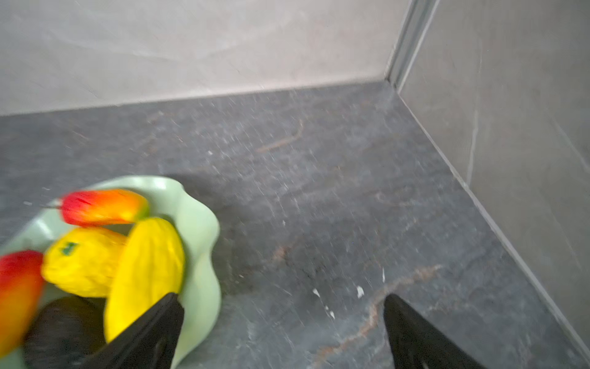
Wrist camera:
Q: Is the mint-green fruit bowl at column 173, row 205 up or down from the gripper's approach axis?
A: In gripper coordinates, pointing straight at the mint-green fruit bowl at column 173, row 205 requires the gripper to move down.
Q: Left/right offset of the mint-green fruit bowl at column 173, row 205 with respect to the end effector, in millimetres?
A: For the mint-green fruit bowl at column 173, row 205: 127 millimetres to the left.
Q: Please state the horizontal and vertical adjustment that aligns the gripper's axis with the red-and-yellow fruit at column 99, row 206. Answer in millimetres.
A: Aligning the claw with the red-and-yellow fruit at column 99, row 206 in the gripper frame takes 181 millimetres to the left and 23 millimetres down.
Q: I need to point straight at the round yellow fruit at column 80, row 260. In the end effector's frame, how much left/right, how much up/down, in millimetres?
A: The in-plane displacement from the gripper axis to the round yellow fruit at column 80, row 260 amounts to 184 millimetres to the left and 56 millimetres down.
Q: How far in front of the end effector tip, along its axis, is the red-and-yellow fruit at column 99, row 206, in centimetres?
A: About 11.2 centimetres along the axis.
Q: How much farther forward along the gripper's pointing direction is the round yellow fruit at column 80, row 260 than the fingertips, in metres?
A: I'd say 0.079 metres.
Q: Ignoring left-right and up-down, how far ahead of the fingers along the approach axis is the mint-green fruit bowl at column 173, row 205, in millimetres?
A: 143 millimetres along the approach axis.
